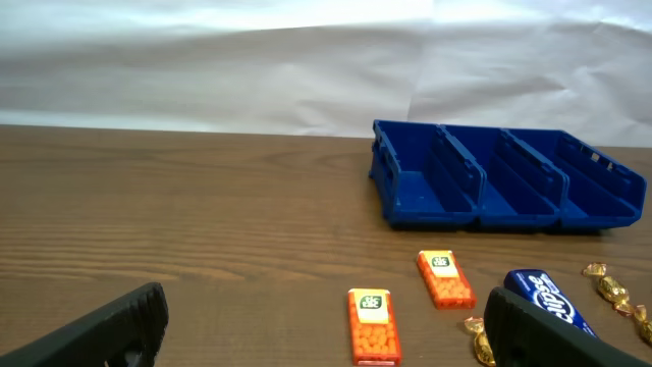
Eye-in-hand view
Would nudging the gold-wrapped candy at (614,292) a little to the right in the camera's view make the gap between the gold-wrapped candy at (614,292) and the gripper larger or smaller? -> Larger
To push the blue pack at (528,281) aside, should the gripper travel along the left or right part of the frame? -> Right
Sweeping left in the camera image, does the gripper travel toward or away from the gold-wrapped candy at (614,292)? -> Away from
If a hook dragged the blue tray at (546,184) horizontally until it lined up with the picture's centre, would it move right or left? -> Left
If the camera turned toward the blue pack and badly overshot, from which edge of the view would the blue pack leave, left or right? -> Left
